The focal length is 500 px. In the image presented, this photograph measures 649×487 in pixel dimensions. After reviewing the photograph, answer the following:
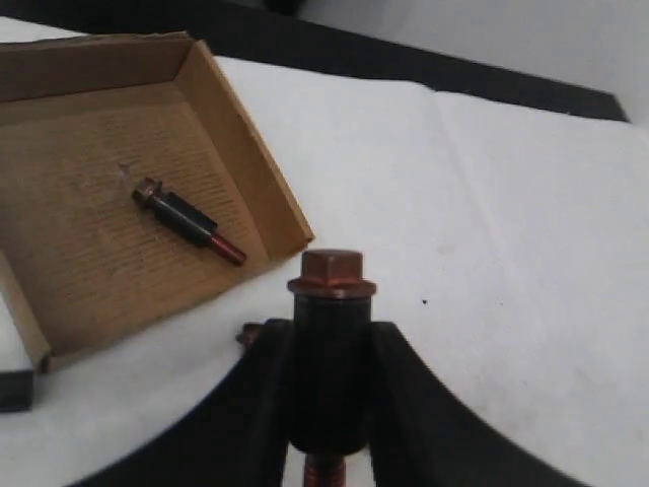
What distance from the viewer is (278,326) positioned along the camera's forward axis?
0.110 metres

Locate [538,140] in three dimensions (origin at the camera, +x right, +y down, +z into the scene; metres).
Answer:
(0.233, -0.089, 0.549)

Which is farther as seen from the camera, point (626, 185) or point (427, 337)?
point (626, 185)

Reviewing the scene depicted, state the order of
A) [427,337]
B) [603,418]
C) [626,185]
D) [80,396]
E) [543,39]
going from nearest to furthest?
1. [80,396]
2. [427,337]
3. [603,418]
4. [626,185]
5. [543,39]

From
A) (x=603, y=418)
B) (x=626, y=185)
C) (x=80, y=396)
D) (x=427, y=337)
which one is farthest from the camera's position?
(x=626, y=185)

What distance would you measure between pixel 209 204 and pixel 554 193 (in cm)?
36.4

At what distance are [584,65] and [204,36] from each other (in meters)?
0.594

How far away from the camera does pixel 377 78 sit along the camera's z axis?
0.464 metres

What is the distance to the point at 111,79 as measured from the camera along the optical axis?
0.320 meters

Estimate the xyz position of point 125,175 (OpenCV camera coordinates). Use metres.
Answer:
(-0.121, -0.028, 0.303)

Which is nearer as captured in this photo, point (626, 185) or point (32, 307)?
point (32, 307)

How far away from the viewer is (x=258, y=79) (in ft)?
1.283

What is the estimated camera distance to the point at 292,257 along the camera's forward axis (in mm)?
305

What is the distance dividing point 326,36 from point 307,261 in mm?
383

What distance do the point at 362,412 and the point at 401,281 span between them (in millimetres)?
262

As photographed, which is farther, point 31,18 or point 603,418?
point 603,418

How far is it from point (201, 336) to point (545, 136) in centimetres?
44.7

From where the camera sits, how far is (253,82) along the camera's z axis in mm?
387

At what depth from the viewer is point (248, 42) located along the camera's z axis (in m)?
0.407

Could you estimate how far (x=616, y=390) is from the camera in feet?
1.390

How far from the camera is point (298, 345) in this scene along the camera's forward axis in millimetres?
108

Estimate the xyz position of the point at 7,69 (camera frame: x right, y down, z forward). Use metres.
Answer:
(-0.174, -0.083, 0.276)

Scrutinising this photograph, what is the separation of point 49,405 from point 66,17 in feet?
0.809
